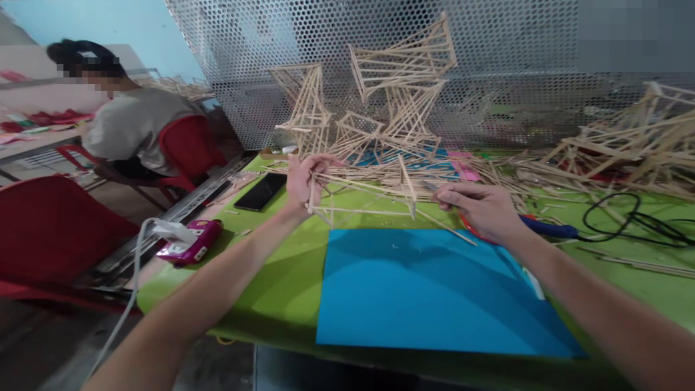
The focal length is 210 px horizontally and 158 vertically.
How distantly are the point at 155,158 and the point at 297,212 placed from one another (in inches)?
52.82

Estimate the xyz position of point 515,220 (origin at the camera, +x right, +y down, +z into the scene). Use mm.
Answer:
(218, 43, 289)

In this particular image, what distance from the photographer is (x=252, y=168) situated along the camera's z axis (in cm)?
62.0

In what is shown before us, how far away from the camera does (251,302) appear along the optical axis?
0.996ft

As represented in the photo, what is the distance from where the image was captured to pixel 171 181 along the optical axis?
50.94 inches

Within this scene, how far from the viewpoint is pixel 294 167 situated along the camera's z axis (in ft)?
0.955

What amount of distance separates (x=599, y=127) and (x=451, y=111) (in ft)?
1.155

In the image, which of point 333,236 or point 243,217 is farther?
point 243,217

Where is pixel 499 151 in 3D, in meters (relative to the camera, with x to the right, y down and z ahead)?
(0.457, -0.179, 0.650)

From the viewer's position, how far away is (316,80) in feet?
1.463

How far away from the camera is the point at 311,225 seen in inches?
16.69

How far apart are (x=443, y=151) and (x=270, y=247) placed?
0.614 metres

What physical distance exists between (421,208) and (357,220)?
13.8 centimetres

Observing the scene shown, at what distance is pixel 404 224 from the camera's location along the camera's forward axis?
1.387 ft

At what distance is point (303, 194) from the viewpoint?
1.002 ft

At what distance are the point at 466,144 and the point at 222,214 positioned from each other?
2.429 feet

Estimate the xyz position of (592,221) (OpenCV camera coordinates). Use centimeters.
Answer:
(47.0, 6.4, 43.2)

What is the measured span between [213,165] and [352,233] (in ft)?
5.252

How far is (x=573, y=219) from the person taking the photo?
0.421 meters
